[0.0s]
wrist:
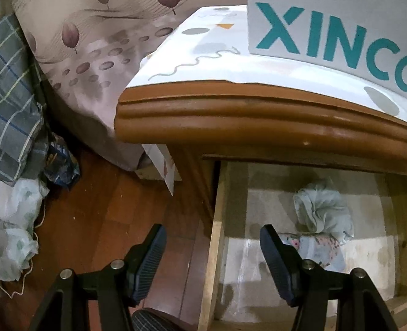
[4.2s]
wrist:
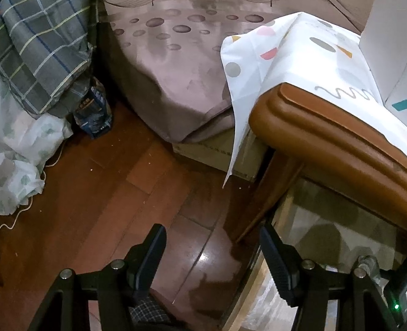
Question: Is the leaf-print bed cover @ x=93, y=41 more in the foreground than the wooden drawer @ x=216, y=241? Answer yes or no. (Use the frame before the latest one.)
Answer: No

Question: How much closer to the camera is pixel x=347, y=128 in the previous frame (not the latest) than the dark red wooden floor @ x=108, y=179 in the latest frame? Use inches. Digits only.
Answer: 21.2

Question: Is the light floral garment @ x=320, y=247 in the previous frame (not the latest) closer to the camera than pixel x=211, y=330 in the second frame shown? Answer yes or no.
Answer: Yes

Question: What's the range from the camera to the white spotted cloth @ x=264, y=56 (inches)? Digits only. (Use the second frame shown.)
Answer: 11.9

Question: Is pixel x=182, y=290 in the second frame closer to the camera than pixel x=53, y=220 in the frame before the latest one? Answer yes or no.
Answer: Yes

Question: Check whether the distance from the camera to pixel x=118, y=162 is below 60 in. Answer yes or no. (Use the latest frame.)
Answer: Yes

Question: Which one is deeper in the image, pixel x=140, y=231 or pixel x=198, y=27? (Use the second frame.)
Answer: pixel x=140, y=231

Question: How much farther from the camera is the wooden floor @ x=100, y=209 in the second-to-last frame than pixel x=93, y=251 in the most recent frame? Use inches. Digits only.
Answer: 5.3

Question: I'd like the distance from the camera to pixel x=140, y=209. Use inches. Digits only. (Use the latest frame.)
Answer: 22.0

